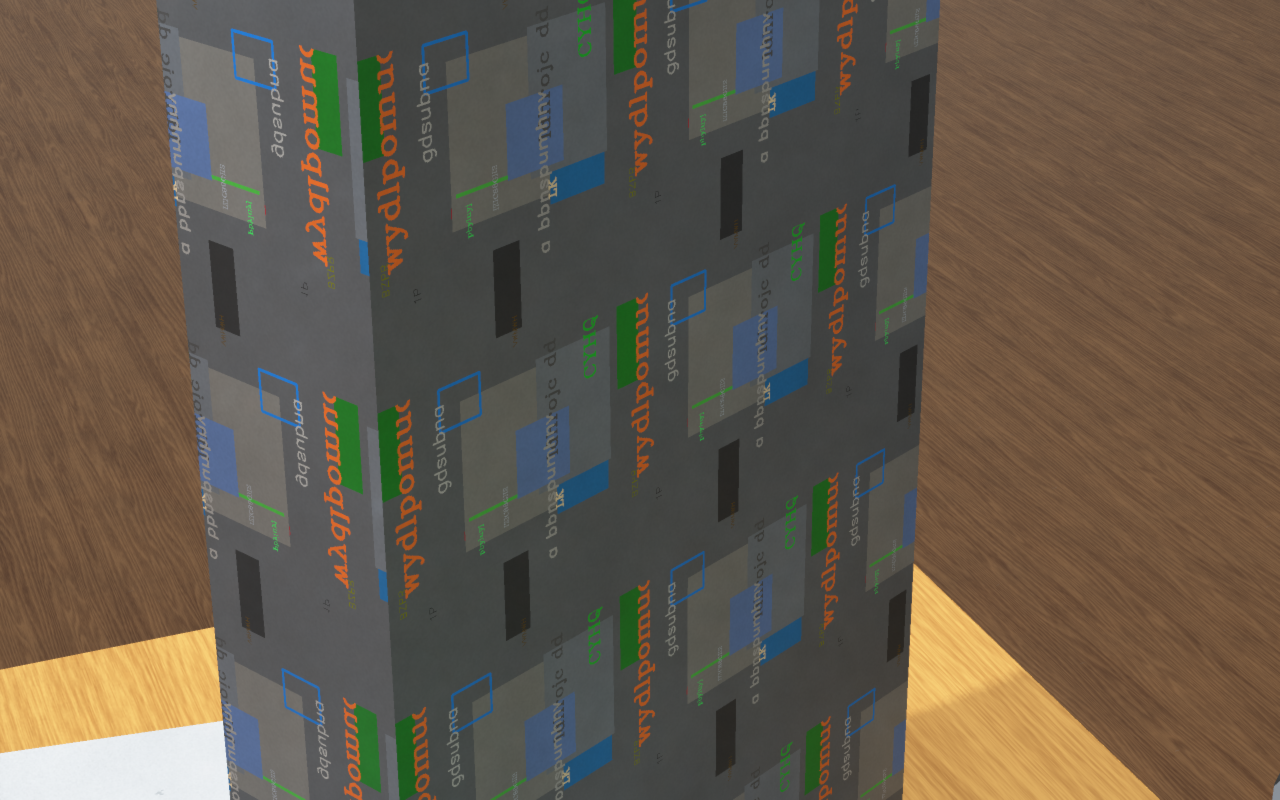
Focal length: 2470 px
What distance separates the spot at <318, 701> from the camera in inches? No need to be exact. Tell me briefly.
The camera is 21 inches from the spot at <318, 701>.

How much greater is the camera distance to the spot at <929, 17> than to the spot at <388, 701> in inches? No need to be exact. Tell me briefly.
3 inches, approximately.

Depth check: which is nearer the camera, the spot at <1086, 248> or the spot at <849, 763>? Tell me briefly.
The spot at <849, 763> is nearer.

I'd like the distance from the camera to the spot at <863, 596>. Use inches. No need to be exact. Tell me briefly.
Depth: 25 inches.

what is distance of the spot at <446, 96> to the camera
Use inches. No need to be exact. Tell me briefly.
Somewhere near 18 inches.

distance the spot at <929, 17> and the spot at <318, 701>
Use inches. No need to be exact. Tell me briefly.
approx 8 inches

